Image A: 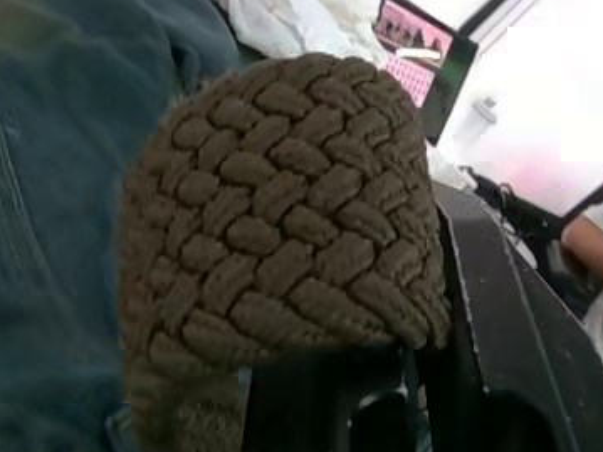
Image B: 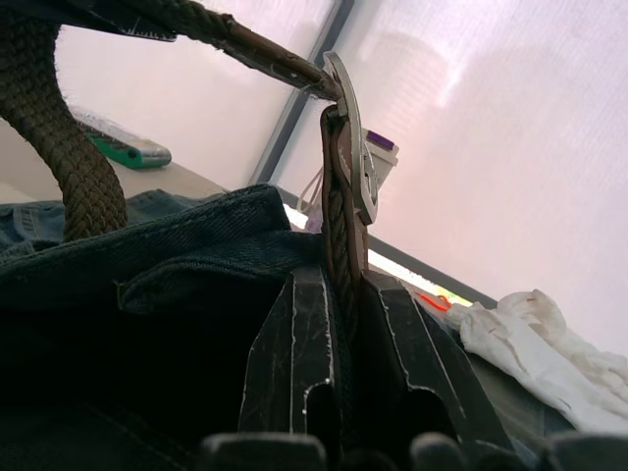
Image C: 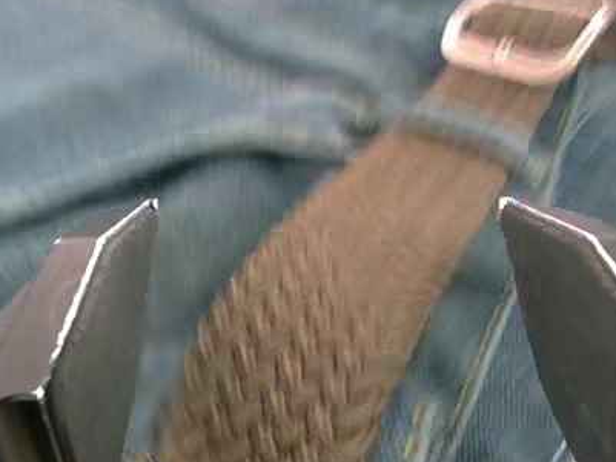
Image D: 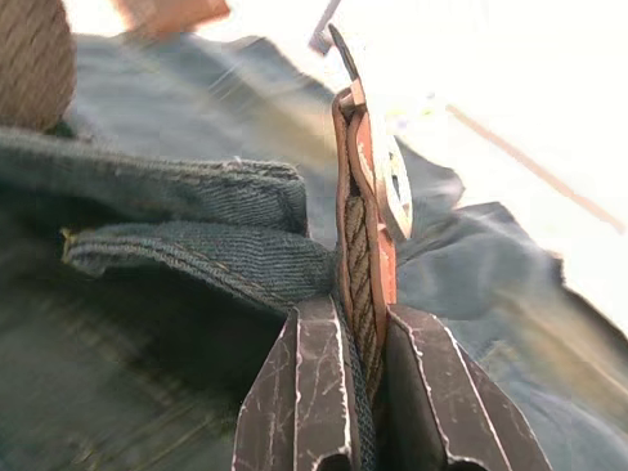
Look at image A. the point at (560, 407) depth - 58 millimetres
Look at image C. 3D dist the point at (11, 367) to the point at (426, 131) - 117 millimetres
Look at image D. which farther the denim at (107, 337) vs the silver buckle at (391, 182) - the denim
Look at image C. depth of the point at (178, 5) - 214 millimetres
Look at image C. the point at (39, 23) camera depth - 195 millimetres
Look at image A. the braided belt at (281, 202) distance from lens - 63 millimetres
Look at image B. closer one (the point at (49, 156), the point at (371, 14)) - the point at (49, 156)
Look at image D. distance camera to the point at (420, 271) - 276 millimetres
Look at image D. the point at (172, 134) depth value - 281 millimetres
